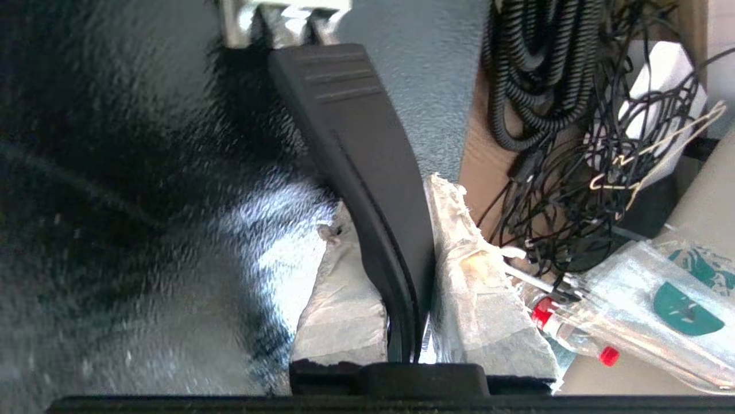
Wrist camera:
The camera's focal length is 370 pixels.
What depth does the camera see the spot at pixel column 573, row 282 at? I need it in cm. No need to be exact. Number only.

62

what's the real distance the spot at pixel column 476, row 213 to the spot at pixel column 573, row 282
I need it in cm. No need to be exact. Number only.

20

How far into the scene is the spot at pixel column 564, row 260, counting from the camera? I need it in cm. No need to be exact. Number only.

80

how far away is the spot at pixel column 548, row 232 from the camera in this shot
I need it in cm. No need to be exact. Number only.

77

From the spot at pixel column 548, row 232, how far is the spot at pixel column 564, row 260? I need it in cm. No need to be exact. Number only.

9

